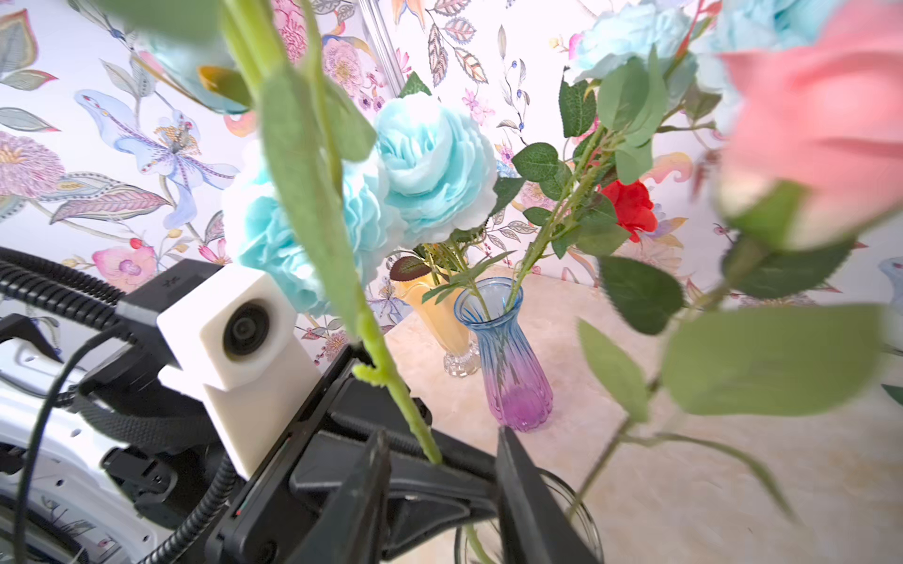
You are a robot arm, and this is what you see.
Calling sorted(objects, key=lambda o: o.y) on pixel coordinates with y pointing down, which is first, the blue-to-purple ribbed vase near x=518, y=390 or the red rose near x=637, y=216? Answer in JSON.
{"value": "the red rose"}

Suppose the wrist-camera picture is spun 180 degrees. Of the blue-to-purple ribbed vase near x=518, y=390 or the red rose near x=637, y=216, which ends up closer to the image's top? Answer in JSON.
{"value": "the blue-to-purple ribbed vase"}

